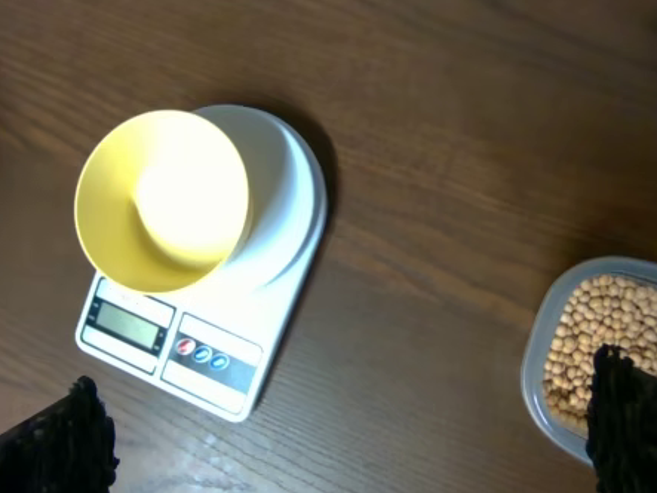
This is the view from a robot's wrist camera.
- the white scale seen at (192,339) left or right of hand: left
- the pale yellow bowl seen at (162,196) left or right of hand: left
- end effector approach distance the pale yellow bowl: 0.258 meters
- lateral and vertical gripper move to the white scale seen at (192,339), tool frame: 0.106 meters left; 0.143 meters down
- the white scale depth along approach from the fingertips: 0.221 meters
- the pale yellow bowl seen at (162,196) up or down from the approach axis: down
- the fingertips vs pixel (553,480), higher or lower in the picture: higher
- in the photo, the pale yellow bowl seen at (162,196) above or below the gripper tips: above
